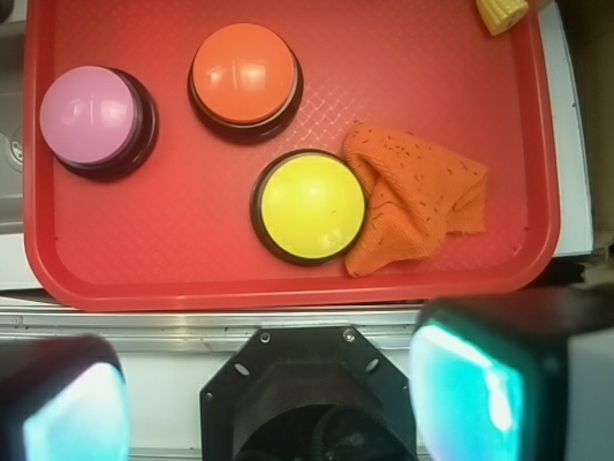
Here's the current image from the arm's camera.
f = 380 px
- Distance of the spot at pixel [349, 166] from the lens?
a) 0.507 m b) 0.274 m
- b) 0.274 m
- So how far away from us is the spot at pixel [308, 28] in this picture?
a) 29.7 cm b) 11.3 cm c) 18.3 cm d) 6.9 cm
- a) 29.7 cm
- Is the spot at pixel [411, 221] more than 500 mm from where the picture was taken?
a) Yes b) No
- b) No
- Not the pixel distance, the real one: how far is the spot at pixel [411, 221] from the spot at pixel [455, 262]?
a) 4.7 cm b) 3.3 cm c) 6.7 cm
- c) 6.7 cm
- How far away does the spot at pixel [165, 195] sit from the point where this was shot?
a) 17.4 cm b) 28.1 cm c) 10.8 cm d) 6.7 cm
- b) 28.1 cm
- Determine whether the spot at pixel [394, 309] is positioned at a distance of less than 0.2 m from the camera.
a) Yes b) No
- b) No
